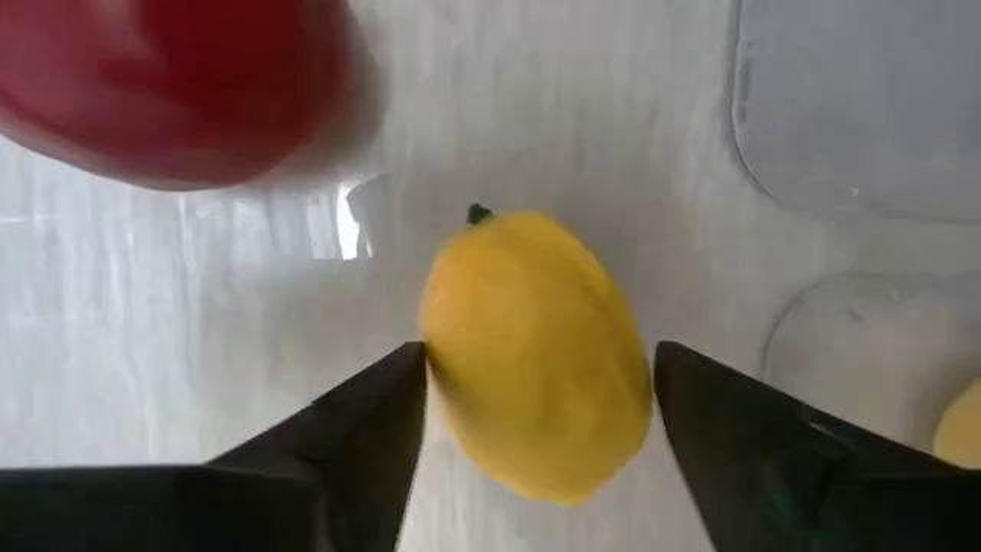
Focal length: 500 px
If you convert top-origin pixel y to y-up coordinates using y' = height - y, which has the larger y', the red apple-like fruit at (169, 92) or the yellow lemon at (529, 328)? The red apple-like fruit
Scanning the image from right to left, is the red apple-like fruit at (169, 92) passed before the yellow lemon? No
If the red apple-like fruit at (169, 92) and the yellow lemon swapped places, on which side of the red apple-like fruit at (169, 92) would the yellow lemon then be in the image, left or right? Left
